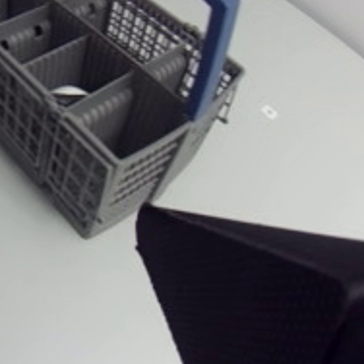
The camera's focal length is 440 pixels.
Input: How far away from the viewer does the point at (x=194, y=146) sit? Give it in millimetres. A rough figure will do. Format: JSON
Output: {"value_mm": 373}
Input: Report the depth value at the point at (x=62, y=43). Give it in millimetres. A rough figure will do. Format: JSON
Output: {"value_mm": 348}
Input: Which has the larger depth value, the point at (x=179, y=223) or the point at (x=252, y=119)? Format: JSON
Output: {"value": "point at (x=252, y=119)"}
